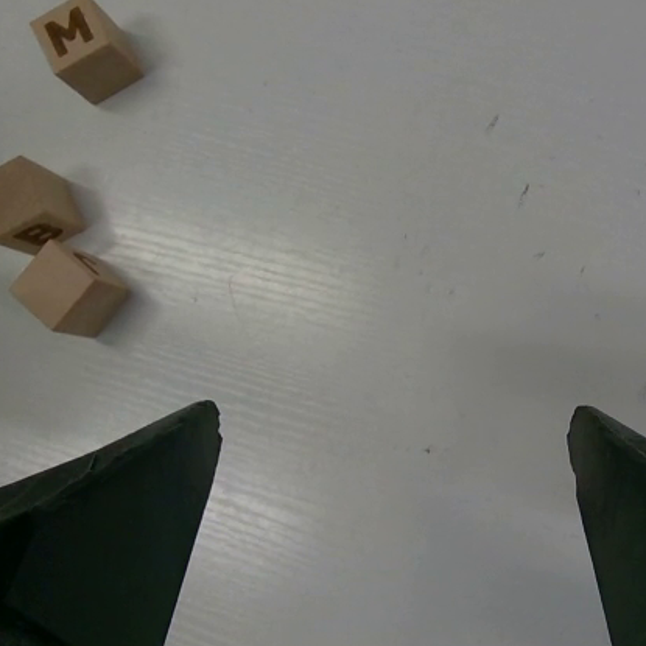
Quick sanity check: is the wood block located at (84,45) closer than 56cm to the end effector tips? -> Yes.
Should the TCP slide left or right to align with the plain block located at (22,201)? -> left
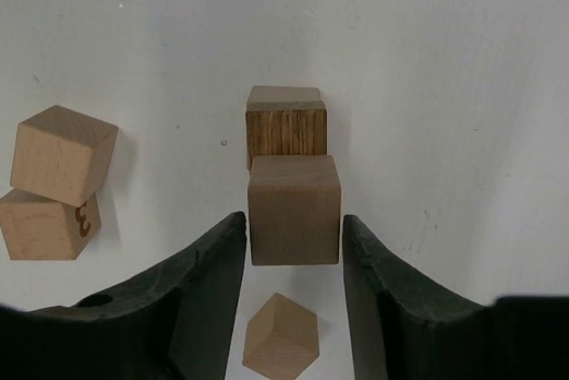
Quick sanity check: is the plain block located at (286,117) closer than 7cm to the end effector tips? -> Yes.
